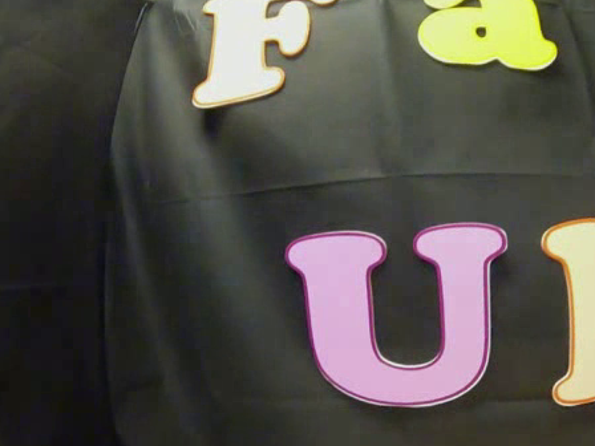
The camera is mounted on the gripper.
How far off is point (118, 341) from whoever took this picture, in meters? 0.644 meters
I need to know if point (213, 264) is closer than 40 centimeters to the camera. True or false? false
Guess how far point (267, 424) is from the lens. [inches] 22.4 inches
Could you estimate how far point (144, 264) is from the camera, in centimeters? 65.7 centimeters
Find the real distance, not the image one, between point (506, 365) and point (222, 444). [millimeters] 462 millimeters
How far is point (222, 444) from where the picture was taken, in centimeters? 59.2 centimeters
